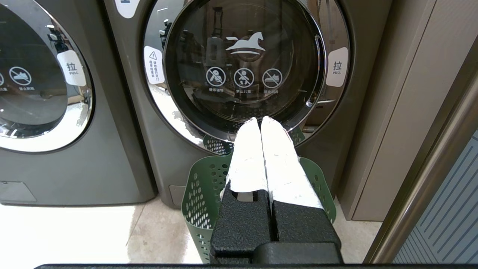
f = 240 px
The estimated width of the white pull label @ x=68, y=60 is 5.9 cm.
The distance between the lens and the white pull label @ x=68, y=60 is 64.1 cm.
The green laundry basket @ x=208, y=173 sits 76.3 cm from the camera.
